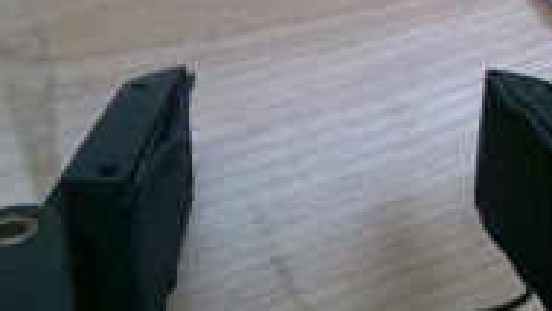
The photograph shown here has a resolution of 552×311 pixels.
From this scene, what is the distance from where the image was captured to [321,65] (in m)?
0.13

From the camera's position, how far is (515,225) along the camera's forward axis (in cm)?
8.8

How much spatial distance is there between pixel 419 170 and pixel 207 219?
1.69 inches

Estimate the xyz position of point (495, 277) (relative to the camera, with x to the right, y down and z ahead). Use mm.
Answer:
(41, 23, 121)

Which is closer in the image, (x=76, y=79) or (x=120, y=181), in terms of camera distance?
(x=120, y=181)

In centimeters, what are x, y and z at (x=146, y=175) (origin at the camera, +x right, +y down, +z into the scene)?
(-1.5, 0.2, 7.3)

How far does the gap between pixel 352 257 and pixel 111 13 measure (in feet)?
0.23

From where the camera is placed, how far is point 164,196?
81 mm

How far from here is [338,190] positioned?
0.405 ft

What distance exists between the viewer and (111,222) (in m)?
0.07

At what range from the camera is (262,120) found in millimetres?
126

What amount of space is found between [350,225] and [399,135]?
2.2 centimetres

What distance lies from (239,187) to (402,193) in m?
0.03

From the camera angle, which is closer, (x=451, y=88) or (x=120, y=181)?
(x=120, y=181)

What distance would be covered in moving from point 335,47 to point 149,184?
0.07 metres

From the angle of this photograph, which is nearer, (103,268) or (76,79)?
(103,268)

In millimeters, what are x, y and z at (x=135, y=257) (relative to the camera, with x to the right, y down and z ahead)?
(-16, 11, 73)

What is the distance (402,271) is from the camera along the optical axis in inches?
4.72

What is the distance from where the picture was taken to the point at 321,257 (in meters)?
0.12

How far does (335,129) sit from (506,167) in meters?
0.04

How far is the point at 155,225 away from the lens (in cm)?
7.8
